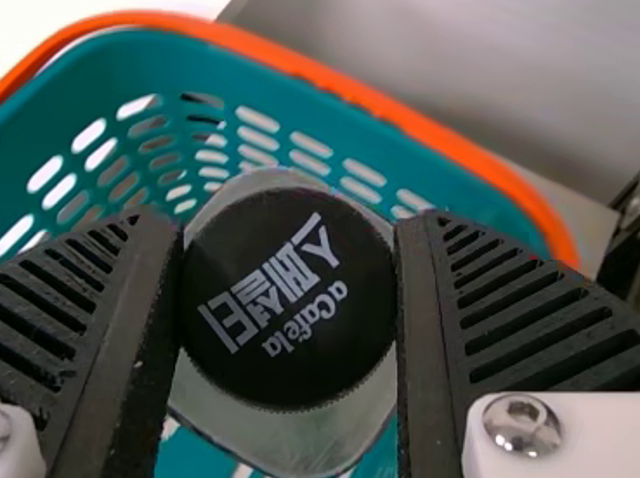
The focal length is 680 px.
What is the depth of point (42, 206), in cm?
34.8
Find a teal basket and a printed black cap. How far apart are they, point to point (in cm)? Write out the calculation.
Teal basket: pixel (144, 116), depth: about 38.2 cm
Printed black cap: pixel (287, 297), depth: about 11.4 cm
Difference in the image plane: about 11.1 cm
Depth difference = 38.2 - 11.4 = 26.8 cm
Total distance = sqrt(difference in the image plane^2 + depth difference^2) = sqrt(11.1^2 + 26.8^2) = 29.0 cm
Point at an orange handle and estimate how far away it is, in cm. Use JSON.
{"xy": [217, 33], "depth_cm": 34.8}
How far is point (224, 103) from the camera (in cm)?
37.9
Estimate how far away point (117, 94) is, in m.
0.358
